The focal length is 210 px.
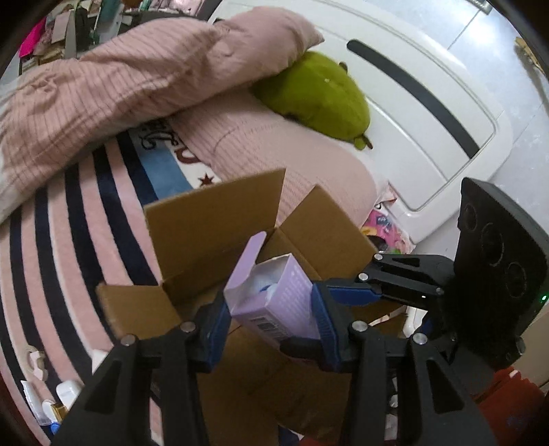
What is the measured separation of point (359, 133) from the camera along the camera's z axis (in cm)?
48.7

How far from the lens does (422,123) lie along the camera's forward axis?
433mm

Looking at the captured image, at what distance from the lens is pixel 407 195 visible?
0.538 m

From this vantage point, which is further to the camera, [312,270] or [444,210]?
[444,210]

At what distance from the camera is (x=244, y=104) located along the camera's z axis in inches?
17.66

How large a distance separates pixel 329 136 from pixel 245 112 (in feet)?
0.742

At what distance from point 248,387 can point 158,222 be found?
0.707ft

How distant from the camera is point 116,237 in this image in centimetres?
23.8

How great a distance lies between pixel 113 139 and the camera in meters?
0.319

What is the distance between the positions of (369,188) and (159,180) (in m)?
0.430

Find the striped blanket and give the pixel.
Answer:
[62,240]

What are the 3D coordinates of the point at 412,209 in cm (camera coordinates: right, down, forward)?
(42.5, -7.1, 54.2)

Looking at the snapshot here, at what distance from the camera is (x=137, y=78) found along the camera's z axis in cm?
20.9

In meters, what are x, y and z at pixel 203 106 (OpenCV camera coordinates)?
(-0.153, -0.275, 0.382)

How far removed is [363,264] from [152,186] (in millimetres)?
337

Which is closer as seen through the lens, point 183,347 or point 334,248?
point 183,347

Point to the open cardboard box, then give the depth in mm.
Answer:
(213, 220), 157 mm

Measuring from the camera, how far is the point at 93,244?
214 millimetres

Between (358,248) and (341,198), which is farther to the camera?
(341,198)
